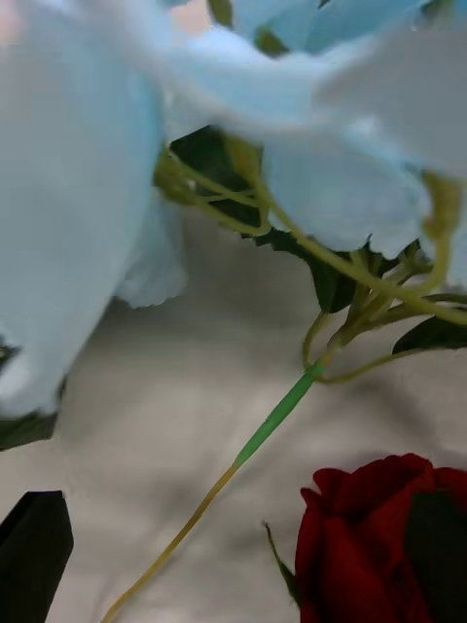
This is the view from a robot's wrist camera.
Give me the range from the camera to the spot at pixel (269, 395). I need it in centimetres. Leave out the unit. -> 14
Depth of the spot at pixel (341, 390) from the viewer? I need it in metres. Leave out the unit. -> 0.14
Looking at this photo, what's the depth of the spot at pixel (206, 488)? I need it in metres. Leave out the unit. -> 0.15
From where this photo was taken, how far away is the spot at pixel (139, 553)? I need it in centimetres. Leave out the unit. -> 16
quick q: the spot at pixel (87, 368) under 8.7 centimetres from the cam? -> nope
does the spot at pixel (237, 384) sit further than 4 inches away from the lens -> yep
